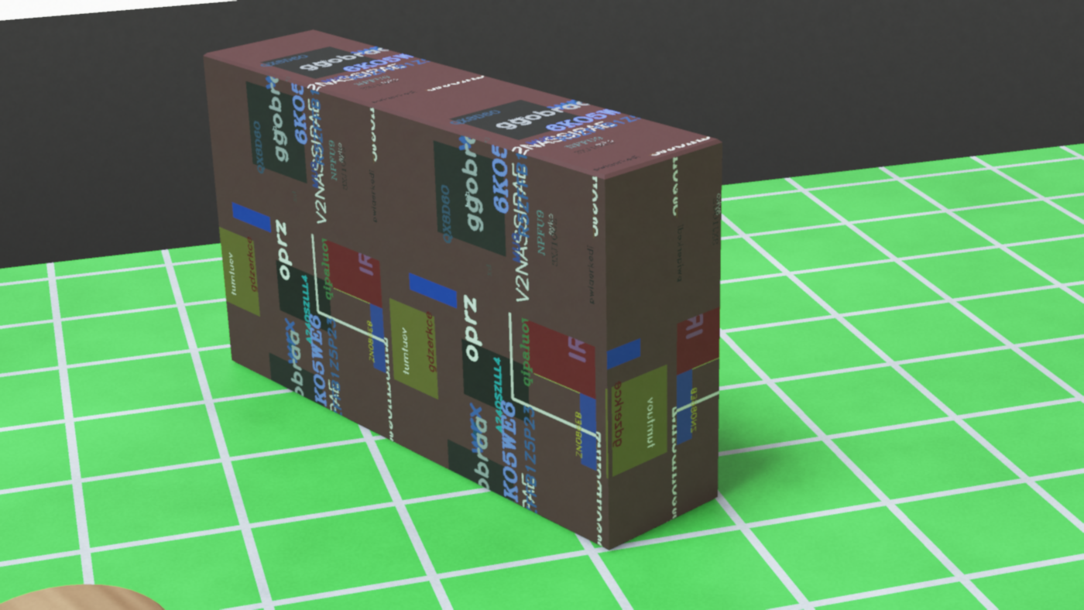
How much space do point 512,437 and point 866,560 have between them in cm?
9.4

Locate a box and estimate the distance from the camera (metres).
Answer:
[476,273], 0.469 metres

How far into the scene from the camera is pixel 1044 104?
372.1 cm

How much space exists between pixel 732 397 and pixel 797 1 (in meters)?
4.171

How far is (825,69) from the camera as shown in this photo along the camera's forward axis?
4.006 metres

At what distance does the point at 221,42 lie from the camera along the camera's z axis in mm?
4358

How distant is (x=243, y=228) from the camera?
54.7 centimetres

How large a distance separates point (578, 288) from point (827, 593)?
92mm

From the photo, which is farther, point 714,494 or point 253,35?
point 253,35

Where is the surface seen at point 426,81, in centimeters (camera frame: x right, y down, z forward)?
(-3.1, -6.0, 50.3)

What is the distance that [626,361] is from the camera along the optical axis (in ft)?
1.461

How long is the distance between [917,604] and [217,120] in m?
0.244

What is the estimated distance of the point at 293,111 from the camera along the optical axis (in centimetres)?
51.1

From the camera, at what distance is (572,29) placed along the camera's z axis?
14.400 ft

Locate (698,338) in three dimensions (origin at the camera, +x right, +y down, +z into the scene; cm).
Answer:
(3.9, 0.8, 46.2)

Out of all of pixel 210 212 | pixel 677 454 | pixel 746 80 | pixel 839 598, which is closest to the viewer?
pixel 839 598

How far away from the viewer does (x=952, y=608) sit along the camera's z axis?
43.2cm

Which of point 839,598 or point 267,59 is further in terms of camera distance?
point 267,59
